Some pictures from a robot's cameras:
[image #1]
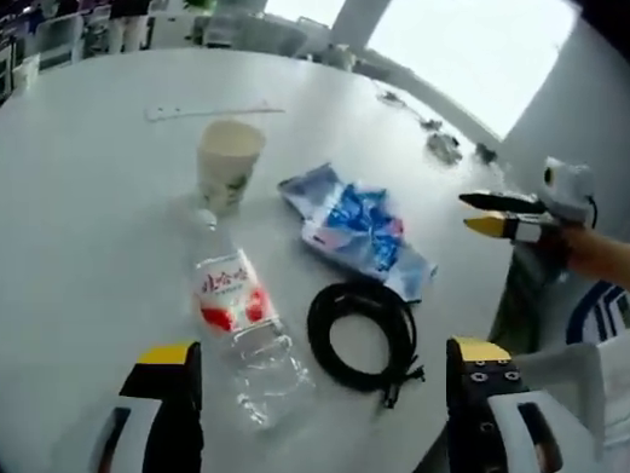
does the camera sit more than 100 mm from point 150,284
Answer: Yes.
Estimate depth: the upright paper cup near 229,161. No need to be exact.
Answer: 209 mm.
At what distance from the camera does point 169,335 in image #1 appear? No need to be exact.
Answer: 167 mm.
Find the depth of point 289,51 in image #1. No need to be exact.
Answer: 1309 mm.
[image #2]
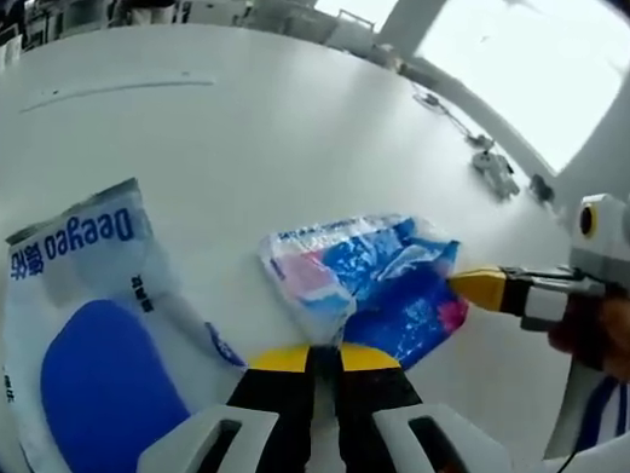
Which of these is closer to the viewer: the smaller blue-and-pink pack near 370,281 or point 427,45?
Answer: The smaller blue-and-pink pack near 370,281.
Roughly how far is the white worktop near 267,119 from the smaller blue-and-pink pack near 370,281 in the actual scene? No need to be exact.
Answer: 203 mm.
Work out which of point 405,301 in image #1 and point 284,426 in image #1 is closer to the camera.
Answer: Point 284,426 in image #1.
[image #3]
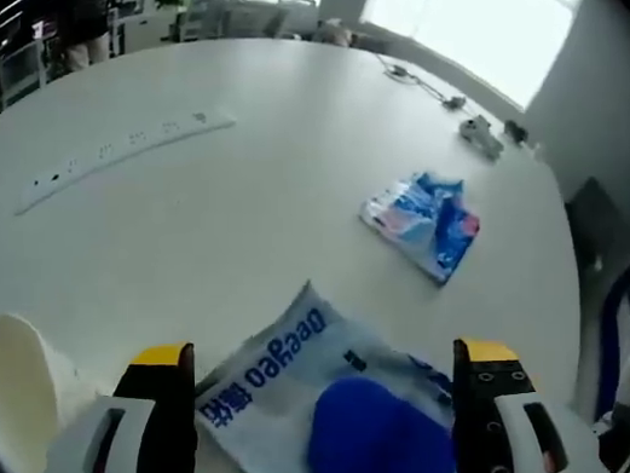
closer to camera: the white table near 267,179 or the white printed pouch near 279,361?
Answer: The white printed pouch.
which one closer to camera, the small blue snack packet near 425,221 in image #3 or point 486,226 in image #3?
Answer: The small blue snack packet near 425,221 in image #3.
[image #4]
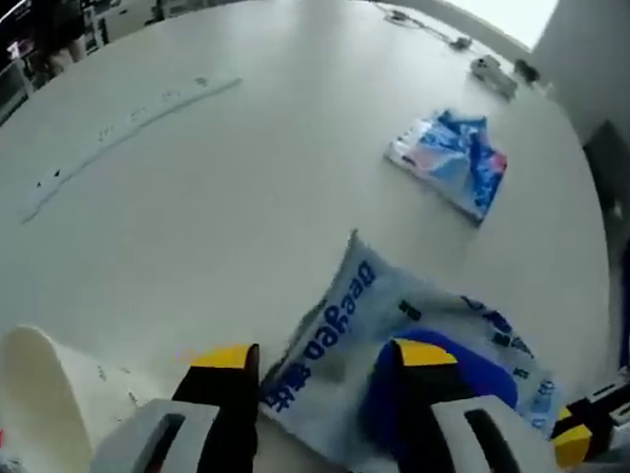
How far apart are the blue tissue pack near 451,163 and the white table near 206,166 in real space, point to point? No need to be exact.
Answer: 192 mm.
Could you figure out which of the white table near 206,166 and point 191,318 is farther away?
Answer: The white table near 206,166.
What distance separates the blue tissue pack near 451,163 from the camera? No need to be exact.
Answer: 176 mm.
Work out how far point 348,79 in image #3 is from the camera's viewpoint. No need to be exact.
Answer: 552 mm.
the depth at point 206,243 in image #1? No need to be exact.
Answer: 235 mm.
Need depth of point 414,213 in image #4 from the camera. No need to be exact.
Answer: 184 mm.
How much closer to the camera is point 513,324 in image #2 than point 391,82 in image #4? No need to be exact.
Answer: 93 mm.
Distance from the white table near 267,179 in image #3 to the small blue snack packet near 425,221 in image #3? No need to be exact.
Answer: 148 mm.
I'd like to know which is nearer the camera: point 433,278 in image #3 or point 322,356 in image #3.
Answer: Point 322,356 in image #3.
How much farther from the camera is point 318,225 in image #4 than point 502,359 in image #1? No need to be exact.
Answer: 94 mm.
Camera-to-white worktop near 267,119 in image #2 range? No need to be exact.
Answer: 254 mm.
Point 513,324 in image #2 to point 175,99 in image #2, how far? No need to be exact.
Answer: 440 mm.
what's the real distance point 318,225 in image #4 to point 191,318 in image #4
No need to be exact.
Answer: 98 mm.
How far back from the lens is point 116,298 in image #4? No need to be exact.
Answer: 124 mm.
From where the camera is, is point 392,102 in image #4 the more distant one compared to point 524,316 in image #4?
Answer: Yes.
